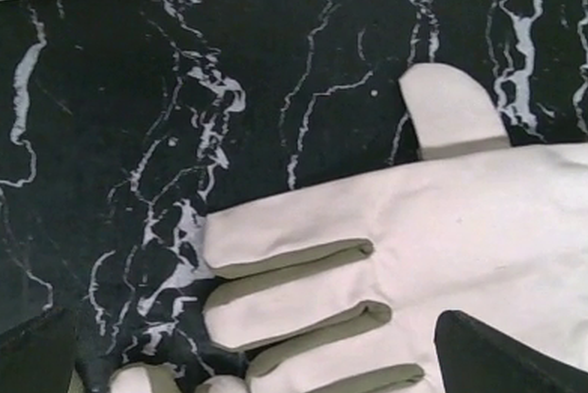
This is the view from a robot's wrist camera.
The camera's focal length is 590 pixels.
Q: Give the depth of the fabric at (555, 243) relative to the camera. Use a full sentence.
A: Measured from the camera, the fabric at (555, 243) is 30.3 cm away.
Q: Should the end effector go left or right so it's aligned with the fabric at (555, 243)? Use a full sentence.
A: In the photo, the fabric at (555, 243) is found to the right of the gripper.
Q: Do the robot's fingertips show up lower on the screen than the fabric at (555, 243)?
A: Yes.
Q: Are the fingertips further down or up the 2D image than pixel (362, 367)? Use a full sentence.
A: In the 2D image, the fingertips appear further up.
